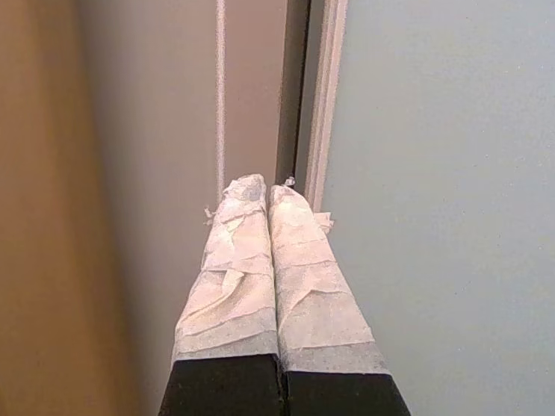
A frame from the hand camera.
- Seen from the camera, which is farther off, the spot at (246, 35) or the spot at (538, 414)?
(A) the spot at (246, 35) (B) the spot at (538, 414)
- B
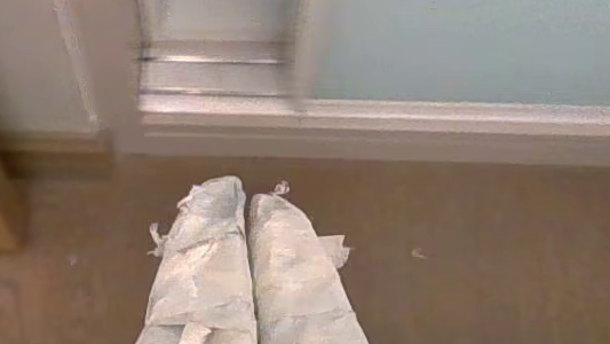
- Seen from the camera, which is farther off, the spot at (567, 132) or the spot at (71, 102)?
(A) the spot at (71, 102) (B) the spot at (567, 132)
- B
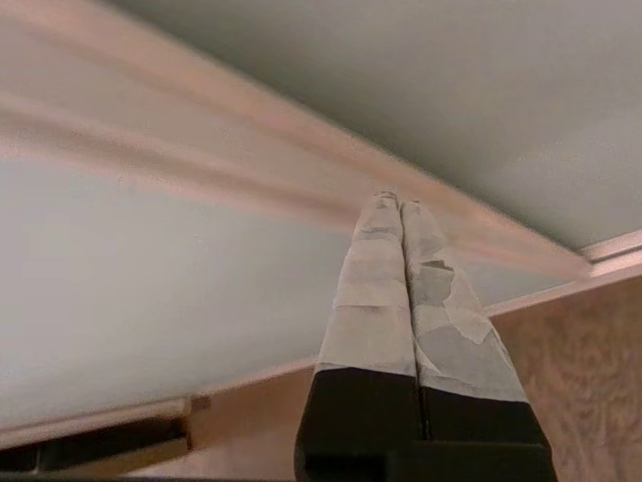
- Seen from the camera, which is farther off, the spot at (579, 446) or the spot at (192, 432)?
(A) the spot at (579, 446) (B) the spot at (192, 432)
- B
